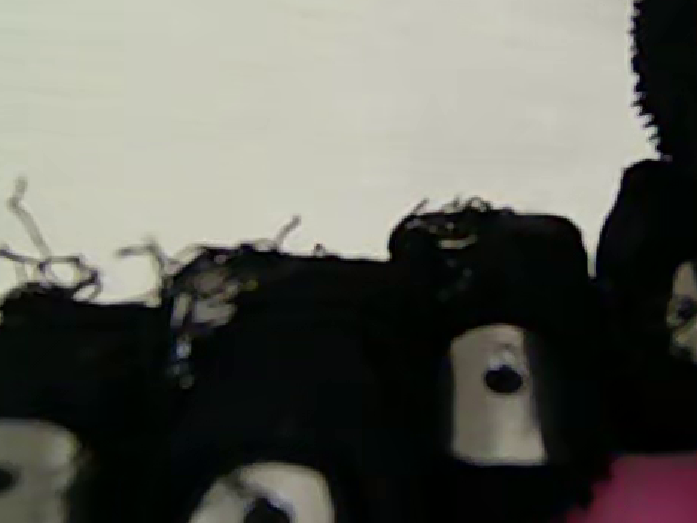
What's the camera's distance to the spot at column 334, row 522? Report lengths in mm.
71 mm
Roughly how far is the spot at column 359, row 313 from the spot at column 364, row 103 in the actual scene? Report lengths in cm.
11.2 cm
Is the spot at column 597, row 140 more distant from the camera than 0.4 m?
no
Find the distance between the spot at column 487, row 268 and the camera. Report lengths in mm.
92 mm
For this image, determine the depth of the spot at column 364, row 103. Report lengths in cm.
19.0 cm
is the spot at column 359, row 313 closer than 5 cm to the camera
no
